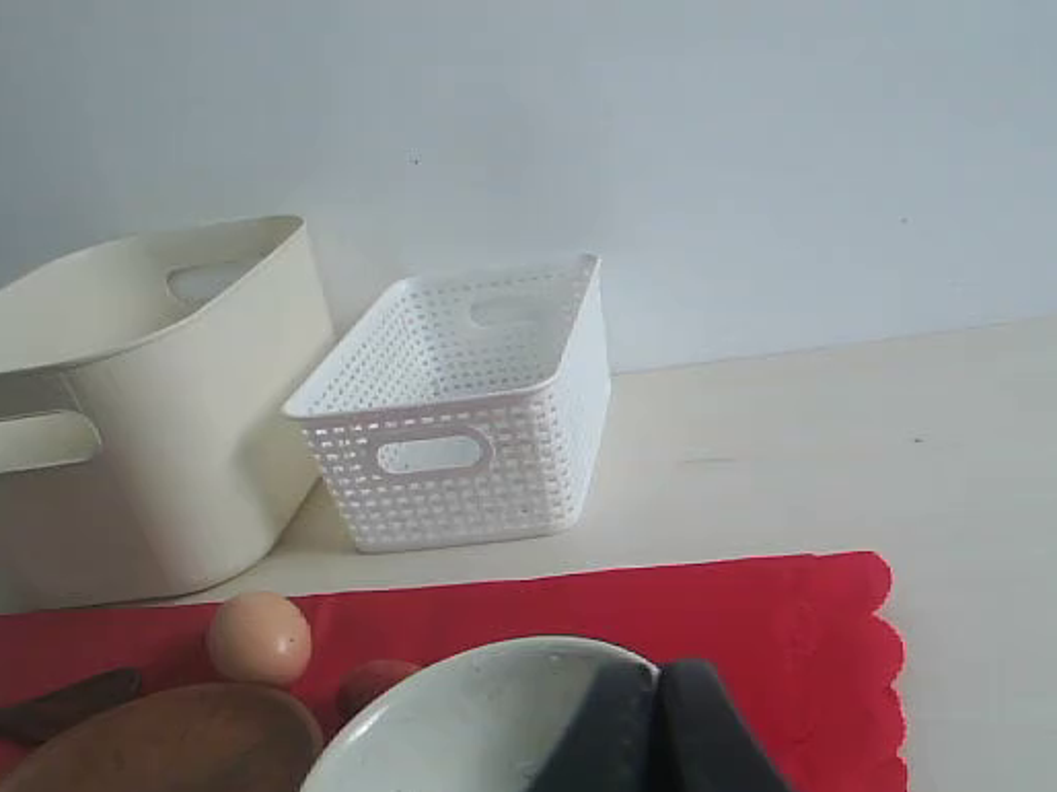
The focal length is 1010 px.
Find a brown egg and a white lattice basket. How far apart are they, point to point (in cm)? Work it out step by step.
Brown egg: at (256, 638), depth ≈ 43.8 cm
White lattice basket: at (453, 416), depth ≈ 49.9 cm
Gap across the image ≈ 12.2 cm
Depth gap = 49.9 - 43.8 = 6.1 cm
Total distance = √(gap across the image² + depth gap²) = √(12.2² + 6.1²) = 13.6 cm
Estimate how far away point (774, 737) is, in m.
0.377
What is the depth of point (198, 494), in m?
0.519
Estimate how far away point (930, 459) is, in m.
0.539
